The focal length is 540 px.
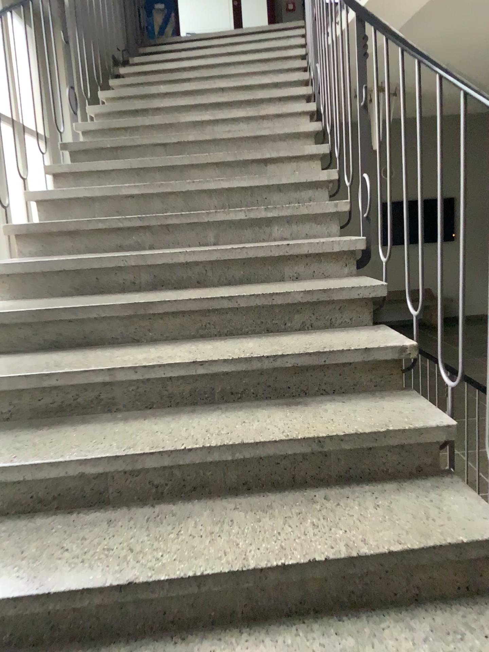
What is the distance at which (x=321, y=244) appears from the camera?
2.29 meters

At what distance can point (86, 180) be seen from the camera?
2.97 metres

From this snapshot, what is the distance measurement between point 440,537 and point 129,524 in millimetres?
738

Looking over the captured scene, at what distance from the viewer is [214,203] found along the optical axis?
2721mm

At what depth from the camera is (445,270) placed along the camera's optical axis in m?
1.58

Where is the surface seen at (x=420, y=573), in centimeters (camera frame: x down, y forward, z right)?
(58, 123, 40)

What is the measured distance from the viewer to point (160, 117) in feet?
12.3

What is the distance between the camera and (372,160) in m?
2.16

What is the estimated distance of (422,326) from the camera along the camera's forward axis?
68.6 inches

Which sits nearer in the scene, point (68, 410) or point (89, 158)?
point (68, 410)

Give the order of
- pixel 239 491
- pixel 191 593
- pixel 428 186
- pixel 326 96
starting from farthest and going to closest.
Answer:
1. pixel 326 96
2. pixel 428 186
3. pixel 239 491
4. pixel 191 593

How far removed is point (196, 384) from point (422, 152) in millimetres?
1010

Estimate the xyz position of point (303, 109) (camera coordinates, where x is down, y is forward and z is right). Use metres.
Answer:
(-1.42, 3.69, 0.41)

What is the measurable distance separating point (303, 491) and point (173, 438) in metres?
0.38

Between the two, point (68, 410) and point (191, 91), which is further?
point (191, 91)

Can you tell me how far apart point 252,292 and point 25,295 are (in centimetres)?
97

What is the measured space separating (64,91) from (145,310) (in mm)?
3124

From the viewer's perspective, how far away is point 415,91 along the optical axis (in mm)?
1644

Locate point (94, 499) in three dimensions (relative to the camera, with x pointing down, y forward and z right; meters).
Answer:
(0.48, 1.46, -0.40)

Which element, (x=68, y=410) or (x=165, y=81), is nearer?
(x=68, y=410)

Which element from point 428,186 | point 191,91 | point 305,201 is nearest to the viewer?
point 428,186

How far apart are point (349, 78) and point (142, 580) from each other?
7.12 feet

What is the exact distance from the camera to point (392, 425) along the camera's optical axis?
1.48m
